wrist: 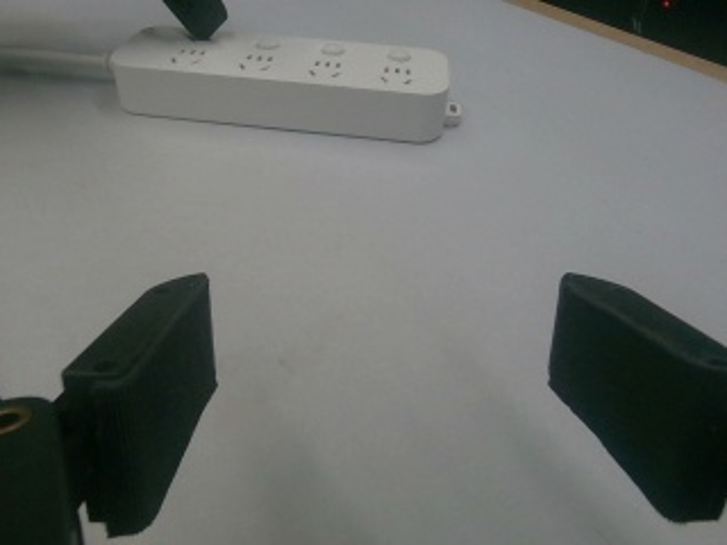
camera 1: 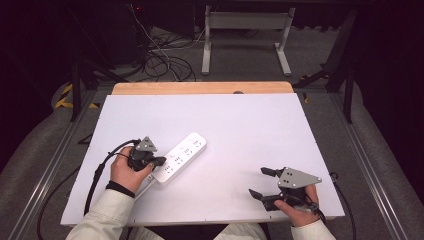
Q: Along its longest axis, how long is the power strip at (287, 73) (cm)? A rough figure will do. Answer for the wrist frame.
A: I'd guess 20 cm.
